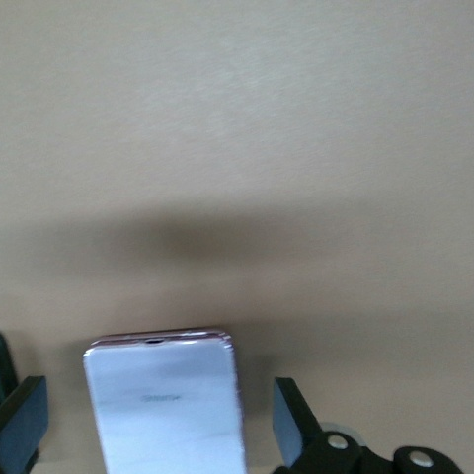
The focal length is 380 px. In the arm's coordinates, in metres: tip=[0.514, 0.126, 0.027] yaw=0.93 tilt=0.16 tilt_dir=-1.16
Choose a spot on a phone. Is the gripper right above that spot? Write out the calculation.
Phone: pixel (163, 387)
Where the gripper would land: (167, 359)
Error right in the image: about -0.002 m
Error up in the image: about -0.015 m
Image right, in the arm's axes = (cos(yaw), sin(yaw)) = (cos(0.93), sin(0.93)) = (0.598, 0.802)
Image up, in the arm's axes = (-sin(yaw), cos(yaw)) = (-0.802, 0.598)
Move = error right * image right + error up * image up = -0.002 * (0.598, 0.802) + (-0.015) * (-0.802, 0.598) = (0.011, -0.011) m
New position = tip + move = (0.514, 0.126) + (0.011, -0.011) = (0.525, 0.115) m
Length of the move = sqrt(0.011^2 + (-0.011)^2) = 0.016 m
Lined up (within 0.02 m)? 0.016 < 0.02, so yes
